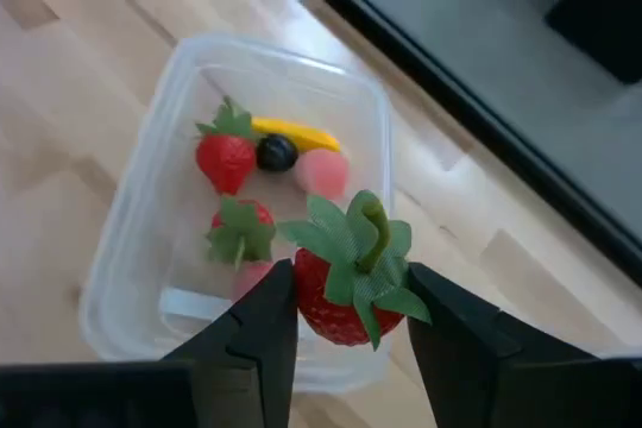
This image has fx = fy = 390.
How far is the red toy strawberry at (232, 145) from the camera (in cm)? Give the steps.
Real size ≈ 3.0 cm
Endpoints: (199, 145), (255, 145)
Size in the image = 255 - 199 = 56 px
Depth = focal length × real size / size in the image = 390 × 3.0 / 56 = 20.9 cm
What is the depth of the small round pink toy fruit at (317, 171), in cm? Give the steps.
Real size ≈ 3.1 cm
Endpoints: (295, 165), (346, 179)
Size in the image = √((346 - 295)² + (179 - 165)²) = 53 px
Depth = focal length × real size / size in the image = 390 × 3.1 / 53 = 22.8 cm
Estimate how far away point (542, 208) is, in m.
0.30
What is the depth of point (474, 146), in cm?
30.5
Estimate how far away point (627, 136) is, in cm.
189.1
